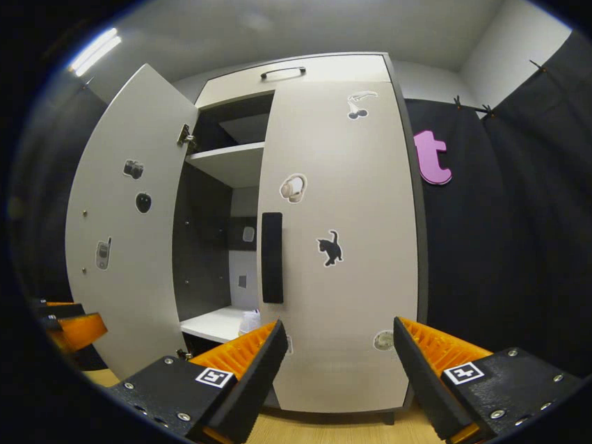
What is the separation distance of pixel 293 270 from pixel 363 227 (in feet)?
0.440

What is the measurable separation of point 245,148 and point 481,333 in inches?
42.62

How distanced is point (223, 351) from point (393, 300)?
28.4 centimetres

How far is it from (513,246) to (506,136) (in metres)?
0.561

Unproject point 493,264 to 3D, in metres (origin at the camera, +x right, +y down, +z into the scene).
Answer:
(0.741, 0.199, 0.584)

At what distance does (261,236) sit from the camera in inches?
12.60

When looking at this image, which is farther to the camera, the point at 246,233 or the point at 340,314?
the point at 246,233

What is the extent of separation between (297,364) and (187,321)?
1.024ft

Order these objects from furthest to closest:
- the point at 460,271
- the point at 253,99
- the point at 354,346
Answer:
the point at 460,271, the point at 253,99, the point at 354,346

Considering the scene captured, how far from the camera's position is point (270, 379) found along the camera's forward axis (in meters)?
0.099

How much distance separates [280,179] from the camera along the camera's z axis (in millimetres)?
376

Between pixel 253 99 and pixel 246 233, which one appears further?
pixel 246 233

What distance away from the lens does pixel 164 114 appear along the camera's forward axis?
38.1 cm

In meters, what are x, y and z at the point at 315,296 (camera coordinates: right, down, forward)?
(0.027, 0.132, 0.331)

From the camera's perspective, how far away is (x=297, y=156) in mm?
376

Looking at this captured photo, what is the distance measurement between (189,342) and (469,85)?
2.405 meters

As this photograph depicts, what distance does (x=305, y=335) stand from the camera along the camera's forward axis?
326 mm

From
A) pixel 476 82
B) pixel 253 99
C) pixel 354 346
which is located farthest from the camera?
pixel 476 82

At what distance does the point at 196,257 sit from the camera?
0.554 metres

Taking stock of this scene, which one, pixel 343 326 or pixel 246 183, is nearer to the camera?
pixel 343 326

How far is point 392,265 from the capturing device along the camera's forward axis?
310mm

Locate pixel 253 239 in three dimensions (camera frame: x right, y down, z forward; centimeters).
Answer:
(-13.9, 6.2, 70.9)

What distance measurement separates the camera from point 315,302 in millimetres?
330
